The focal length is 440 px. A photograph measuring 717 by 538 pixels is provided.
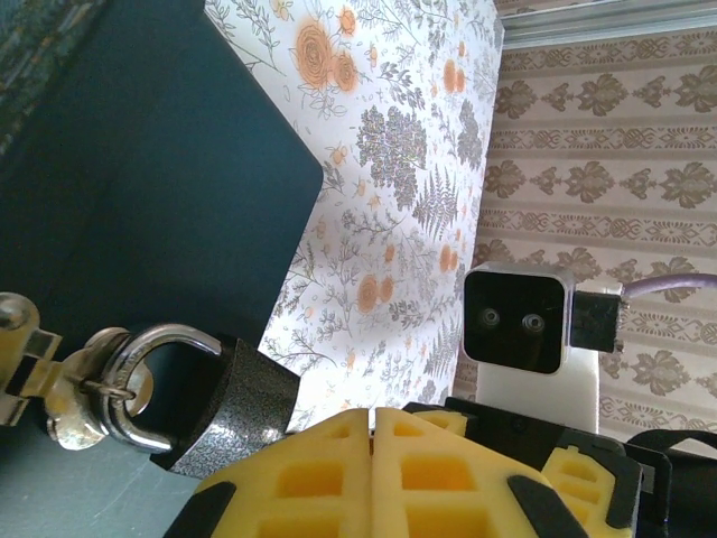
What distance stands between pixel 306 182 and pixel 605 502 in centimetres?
12.7

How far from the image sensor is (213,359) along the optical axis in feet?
0.331

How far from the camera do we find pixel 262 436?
10.9cm

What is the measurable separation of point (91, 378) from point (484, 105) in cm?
70.7

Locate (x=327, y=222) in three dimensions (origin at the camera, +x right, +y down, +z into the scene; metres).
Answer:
(-0.029, -0.039, 0.361)

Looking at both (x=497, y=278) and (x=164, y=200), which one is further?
(x=497, y=278)

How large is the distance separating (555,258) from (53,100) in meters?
0.753

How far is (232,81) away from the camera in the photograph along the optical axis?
102mm

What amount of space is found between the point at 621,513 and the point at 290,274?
0.830 feet

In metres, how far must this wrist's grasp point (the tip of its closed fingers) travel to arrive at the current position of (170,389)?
0.046

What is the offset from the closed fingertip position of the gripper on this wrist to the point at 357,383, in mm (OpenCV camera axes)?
(-6, 82, 350)

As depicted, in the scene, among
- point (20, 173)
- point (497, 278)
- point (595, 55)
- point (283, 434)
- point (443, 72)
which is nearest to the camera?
point (20, 173)

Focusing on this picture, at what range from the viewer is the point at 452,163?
1.945ft

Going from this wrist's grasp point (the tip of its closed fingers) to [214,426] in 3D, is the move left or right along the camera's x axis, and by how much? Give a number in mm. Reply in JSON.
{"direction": "left", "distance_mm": 34}

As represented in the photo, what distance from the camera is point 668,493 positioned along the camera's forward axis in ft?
0.511

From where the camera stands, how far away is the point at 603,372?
681 mm

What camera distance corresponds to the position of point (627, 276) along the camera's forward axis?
0.670m

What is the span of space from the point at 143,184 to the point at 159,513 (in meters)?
0.076

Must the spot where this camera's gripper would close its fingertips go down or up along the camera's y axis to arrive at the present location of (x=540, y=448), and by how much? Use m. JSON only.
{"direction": "down", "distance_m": 0.034}

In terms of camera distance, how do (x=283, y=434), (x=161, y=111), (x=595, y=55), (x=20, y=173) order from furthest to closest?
(x=595, y=55), (x=283, y=434), (x=161, y=111), (x=20, y=173)

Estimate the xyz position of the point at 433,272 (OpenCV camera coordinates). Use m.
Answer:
(0.094, 0.004, 0.584)

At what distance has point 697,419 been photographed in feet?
2.022

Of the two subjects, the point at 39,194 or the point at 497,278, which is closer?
the point at 39,194

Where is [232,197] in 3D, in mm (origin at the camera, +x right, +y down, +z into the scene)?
(-32, -18, 107)

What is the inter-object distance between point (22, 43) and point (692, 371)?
0.788m

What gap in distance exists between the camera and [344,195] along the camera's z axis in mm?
377

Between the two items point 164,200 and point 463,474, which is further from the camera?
point 164,200
